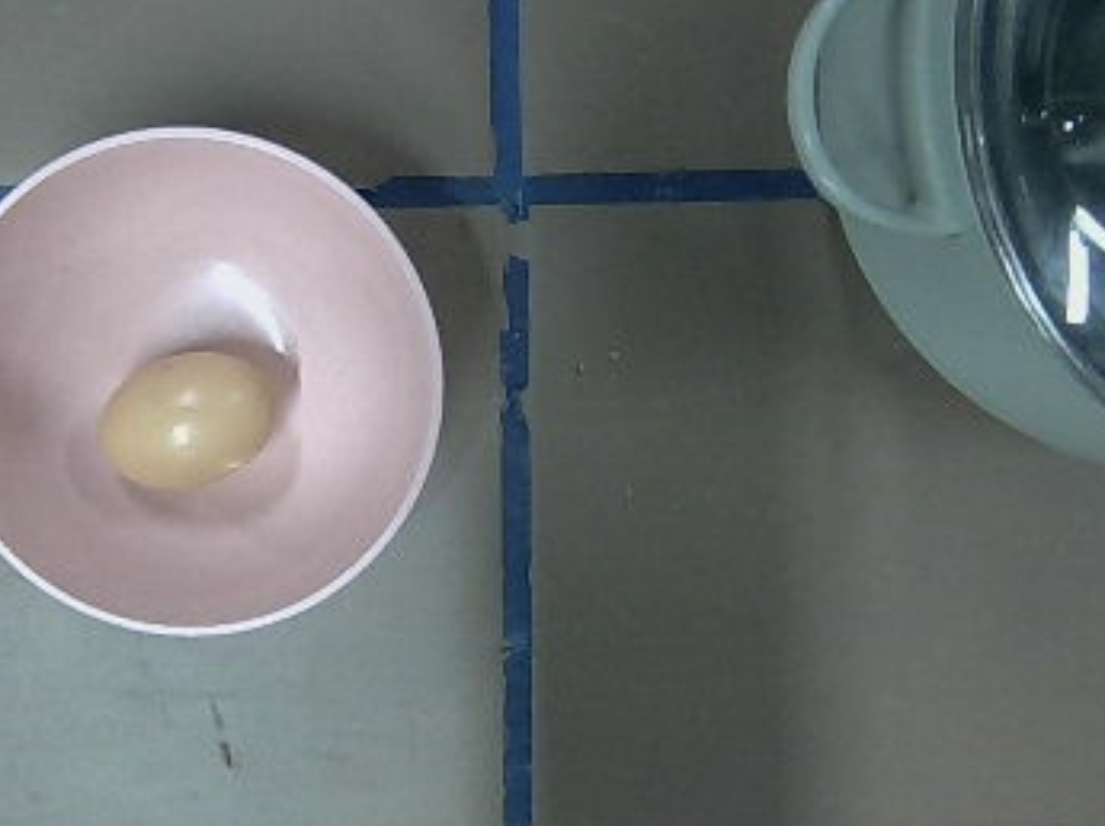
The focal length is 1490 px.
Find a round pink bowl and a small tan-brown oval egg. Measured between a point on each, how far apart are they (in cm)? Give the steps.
Round pink bowl: at (158, 241), depth ≈ 48.1 cm
Small tan-brown oval egg: at (193, 414), depth ≈ 46.4 cm
Offset across the image ≈ 5.8 cm
Depth offset = 48.1 - 46.4 = 1.7 cm
Total distance = √(offset across the image² + depth offset²) = √(5.8² + 1.7²) = 6.0 cm
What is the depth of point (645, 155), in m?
0.488
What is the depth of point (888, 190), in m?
0.379
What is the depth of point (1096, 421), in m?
0.389
